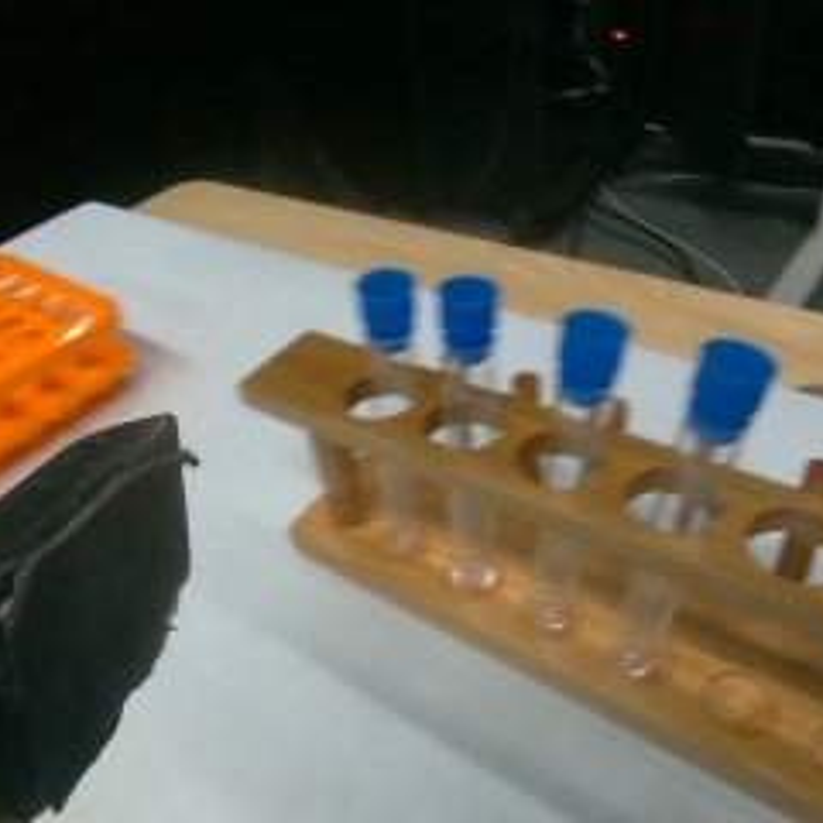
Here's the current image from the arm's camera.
(1) What's the blue cap near (738,368)'s width?
Solution: approximately 1.3 centimetres
(2) What's the real length of the blue cap near (738,368), longest dimension?
Solution: approximately 2.2 centimetres
(3) Is the blue cap near (738,368) nearer to the camera than the wooden rack, or the other way round?
Solution: the blue cap
